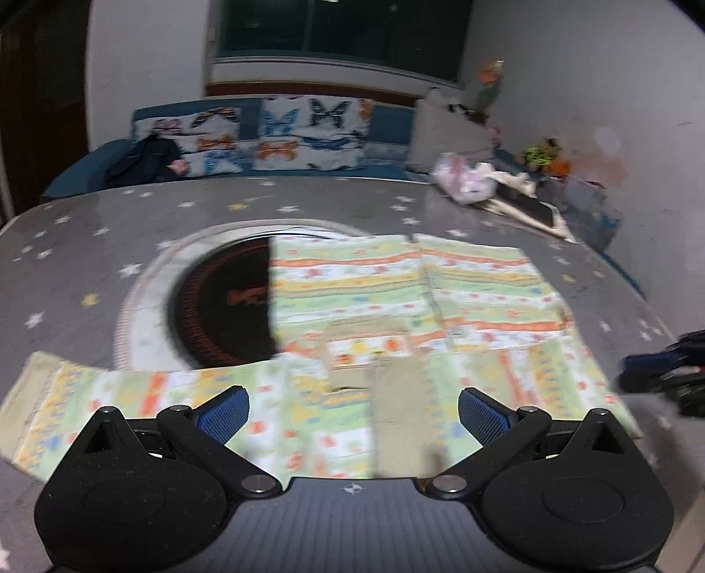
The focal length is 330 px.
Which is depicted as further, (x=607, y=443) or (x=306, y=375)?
(x=306, y=375)

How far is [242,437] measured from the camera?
0.632 feet

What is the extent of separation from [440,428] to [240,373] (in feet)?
0.48

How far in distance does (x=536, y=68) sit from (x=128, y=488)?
261.7 centimetres

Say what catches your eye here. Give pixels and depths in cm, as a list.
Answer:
- round dark hob [220, 299]: 29.4 cm

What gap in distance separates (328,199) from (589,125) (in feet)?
6.14

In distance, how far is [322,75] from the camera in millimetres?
1970

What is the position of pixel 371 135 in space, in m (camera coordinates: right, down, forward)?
(0.098, -1.036, 1.749)

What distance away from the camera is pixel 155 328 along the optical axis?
251 mm

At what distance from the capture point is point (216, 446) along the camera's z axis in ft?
0.24

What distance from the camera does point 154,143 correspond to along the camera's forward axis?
1138 millimetres

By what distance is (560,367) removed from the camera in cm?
26.9

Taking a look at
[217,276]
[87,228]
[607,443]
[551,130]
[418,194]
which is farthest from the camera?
[551,130]

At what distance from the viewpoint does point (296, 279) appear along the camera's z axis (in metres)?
0.32

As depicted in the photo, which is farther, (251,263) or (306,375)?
(251,263)

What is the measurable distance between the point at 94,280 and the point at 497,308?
0.44m

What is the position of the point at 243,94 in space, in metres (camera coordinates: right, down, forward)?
(-0.717, -1.384, 1.677)

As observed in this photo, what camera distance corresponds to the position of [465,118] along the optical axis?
6.061ft
